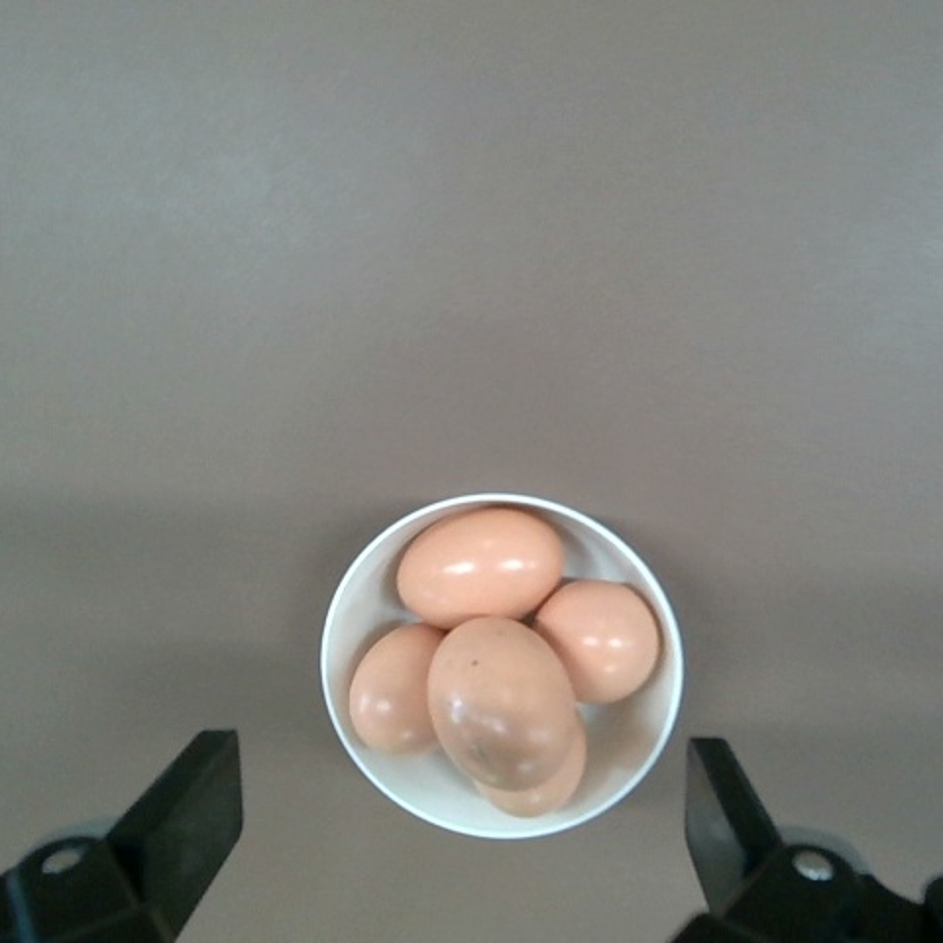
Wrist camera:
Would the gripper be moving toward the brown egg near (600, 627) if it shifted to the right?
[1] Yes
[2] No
[1]
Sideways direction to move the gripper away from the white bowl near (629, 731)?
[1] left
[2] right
[1]
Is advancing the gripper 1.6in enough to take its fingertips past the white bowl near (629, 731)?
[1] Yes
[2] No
[2]
